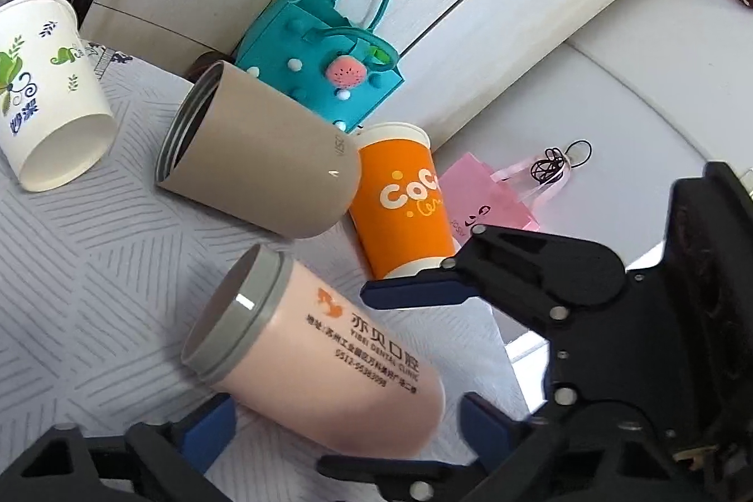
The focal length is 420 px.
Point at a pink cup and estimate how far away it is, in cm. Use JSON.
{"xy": [323, 371], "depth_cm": 14.4}
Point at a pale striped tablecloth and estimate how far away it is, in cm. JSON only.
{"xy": [33, 304], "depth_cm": 12.9}
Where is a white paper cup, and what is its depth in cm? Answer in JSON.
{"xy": [41, 92], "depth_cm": 11.7}
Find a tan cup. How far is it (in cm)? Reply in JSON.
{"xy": [261, 153], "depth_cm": 19.0}
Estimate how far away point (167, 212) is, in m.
0.20
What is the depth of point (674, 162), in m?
0.68
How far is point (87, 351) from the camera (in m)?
0.14
